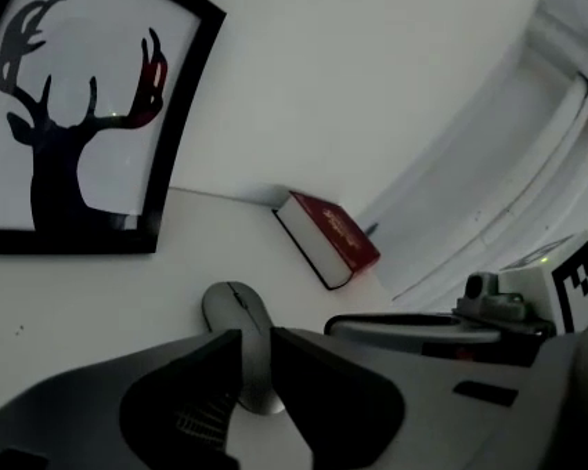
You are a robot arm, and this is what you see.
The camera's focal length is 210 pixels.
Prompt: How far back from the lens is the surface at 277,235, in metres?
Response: 0.321 m or so.

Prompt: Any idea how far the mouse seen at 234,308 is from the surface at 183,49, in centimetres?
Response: It's about 19.2 cm.

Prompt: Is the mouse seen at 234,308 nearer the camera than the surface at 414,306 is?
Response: Yes.

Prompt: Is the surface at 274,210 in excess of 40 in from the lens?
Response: No.

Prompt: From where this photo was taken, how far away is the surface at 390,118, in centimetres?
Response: About 37.7 cm.

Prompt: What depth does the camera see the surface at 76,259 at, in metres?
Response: About 0.095 m from the camera.

